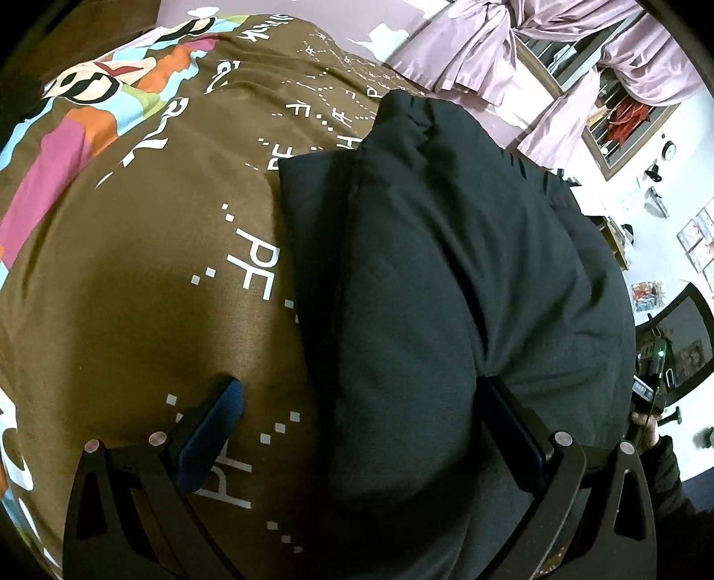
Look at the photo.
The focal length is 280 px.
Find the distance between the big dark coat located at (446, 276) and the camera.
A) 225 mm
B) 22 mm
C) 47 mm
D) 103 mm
D
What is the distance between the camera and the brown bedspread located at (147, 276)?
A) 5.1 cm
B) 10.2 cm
B
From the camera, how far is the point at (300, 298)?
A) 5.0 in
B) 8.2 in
A
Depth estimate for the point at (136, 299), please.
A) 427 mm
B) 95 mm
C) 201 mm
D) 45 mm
B
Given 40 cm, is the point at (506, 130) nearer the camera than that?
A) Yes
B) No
B
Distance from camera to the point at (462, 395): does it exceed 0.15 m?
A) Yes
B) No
B
